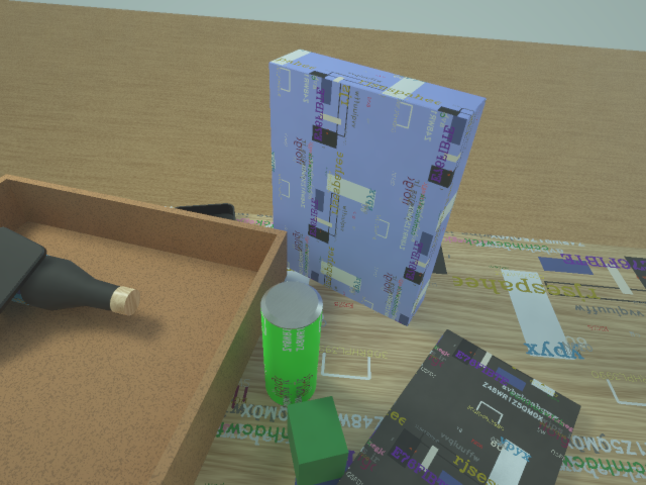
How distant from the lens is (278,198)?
20.47 inches

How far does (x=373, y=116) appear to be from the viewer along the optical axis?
39.0 centimetres

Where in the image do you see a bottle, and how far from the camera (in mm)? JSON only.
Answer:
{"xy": [74, 289], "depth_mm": 475}

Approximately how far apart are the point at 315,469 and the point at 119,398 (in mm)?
211

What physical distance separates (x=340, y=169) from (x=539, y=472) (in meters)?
0.338

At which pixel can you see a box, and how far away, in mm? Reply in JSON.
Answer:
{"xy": [365, 175], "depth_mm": 431}

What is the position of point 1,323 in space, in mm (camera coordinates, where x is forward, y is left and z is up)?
(488, 365, -92)

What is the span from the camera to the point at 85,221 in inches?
23.39

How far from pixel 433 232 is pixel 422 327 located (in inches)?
5.87

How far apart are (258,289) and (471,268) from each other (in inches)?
12.43

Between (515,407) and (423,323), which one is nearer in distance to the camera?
(515,407)

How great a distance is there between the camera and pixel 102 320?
1.638 feet

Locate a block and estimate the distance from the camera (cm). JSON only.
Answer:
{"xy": [316, 441], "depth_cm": 36.0}

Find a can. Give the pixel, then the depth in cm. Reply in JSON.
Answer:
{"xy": [291, 341], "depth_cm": 36.0}

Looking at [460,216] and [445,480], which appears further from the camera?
[460,216]

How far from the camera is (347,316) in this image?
528 millimetres

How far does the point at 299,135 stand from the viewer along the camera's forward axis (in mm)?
449

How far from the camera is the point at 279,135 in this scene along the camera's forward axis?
464mm

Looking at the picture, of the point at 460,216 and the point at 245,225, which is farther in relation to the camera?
the point at 460,216

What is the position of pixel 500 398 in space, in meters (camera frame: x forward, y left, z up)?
(0.442, -0.182, -0.160)

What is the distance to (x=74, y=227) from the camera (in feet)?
1.996
